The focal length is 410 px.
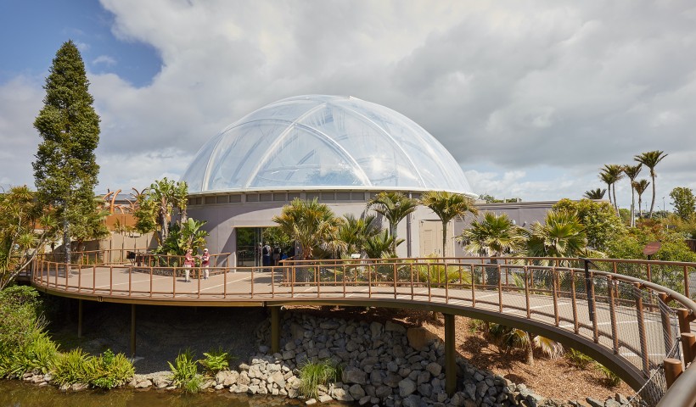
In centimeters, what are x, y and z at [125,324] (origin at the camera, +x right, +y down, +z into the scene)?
(-899, 488, 1652)

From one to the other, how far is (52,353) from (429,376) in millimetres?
13128

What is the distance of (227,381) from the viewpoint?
13.2m

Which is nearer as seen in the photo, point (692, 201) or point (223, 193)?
point (223, 193)

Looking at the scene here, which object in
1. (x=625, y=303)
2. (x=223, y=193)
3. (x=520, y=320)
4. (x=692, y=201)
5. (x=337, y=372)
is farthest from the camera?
(x=692, y=201)

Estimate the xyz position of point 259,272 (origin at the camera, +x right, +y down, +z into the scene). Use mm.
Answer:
(-4136, 3226, 19078)

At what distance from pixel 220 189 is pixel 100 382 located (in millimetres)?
11066

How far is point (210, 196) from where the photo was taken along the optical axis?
22.8m

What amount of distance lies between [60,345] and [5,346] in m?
1.64

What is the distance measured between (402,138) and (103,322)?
18.1m

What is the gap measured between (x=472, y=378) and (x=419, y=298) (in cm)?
274

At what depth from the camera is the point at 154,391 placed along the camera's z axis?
43.0ft

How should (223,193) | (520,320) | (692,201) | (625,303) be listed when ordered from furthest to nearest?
(692,201), (223,193), (520,320), (625,303)

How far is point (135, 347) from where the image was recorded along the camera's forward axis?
48.9 feet

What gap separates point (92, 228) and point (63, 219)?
5.08 feet

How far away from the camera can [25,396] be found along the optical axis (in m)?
12.9

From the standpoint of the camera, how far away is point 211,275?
731 inches

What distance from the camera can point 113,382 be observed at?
13.3 meters

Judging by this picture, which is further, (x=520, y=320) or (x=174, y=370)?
(x=174, y=370)

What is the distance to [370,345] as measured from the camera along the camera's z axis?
13.7 metres

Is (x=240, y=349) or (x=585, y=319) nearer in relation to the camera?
(x=585, y=319)

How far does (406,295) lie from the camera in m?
12.5

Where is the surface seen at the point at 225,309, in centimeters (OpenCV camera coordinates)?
(-484, 417, 1616)
